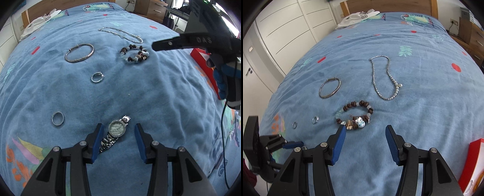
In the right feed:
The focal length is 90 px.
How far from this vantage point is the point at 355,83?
0.218 meters

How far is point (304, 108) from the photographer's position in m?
0.222

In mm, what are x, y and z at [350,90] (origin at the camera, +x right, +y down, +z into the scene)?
(-34, -28, 209)

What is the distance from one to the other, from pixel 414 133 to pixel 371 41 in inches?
15.76

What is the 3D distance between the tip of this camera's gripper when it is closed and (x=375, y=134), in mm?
25

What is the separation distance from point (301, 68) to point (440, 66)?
636mm

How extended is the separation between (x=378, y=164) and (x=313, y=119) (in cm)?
17.3

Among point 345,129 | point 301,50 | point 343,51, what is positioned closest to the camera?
point 345,129

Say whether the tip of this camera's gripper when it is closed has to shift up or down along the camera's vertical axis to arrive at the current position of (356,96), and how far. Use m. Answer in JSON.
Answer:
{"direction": "up", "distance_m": 0.050}

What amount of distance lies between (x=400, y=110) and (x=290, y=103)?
348mm

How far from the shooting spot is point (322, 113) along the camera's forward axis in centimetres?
19.7

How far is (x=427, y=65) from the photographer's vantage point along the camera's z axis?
20.9 centimetres

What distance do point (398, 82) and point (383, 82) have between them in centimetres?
3.4

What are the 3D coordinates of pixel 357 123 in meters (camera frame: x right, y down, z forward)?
(-0.014, 0.035, 0.156)

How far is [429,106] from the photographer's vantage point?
147 millimetres

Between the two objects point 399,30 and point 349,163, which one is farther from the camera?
point 399,30

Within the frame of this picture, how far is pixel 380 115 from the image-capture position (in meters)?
0.159

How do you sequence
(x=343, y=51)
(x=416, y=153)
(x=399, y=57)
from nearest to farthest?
1. (x=416, y=153)
2. (x=399, y=57)
3. (x=343, y=51)

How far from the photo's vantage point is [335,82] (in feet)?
0.796

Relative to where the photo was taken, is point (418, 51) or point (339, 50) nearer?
point (418, 51)

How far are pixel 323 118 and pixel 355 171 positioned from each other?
128 mm

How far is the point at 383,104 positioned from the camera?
0.172 m

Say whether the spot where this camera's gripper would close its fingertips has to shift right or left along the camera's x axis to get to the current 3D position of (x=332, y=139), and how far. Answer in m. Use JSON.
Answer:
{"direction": "left", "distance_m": 0.035}

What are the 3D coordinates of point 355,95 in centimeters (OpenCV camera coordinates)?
(-2.2, -1.6, 19.8)

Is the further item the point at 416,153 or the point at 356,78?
the point at 356,78

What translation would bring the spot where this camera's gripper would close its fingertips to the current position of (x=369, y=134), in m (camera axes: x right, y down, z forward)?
(0.005, 0.015, 0.016)

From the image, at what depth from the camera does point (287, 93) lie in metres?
0.292
